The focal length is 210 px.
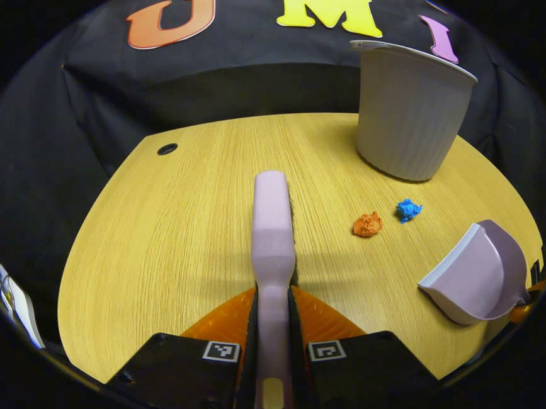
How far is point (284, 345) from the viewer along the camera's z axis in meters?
0.095

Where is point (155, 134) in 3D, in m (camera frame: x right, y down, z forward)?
(-0.315, -0.213, 0.444)

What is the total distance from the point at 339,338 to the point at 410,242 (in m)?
0.177

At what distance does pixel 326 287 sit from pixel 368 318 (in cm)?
5.6

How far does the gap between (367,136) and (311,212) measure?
0.174 meters

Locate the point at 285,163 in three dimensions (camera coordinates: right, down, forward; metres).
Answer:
(0.020, -0.073, 0.309)

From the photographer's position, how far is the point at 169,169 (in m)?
0.318

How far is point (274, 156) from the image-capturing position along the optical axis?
1.063 ft

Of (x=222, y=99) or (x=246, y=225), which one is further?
(x=222, y=99)

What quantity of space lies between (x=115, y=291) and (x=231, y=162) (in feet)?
0.907

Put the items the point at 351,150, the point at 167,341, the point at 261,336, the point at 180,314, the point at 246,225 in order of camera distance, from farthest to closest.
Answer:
1. the point at 351,150
2. the point at 246,225
3. the point at 180,314
4. the point at 261,336
5. the point at 167,341

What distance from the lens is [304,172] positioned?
0.291 m

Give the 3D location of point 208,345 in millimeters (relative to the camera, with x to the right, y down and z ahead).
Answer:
(-29, 71, 65)

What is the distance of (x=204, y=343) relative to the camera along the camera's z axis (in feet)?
0.215

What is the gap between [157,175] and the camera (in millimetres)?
307

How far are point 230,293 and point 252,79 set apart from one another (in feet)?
1.671

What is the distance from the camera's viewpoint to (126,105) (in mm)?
378

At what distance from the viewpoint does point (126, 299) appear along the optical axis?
0.155 metres

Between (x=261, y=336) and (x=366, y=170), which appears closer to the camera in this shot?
(x=261, y=336)

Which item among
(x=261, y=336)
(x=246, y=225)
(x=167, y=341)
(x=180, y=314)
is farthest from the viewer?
(x=246, y=225)

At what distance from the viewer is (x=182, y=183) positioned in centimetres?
28.6

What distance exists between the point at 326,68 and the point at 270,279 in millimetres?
564
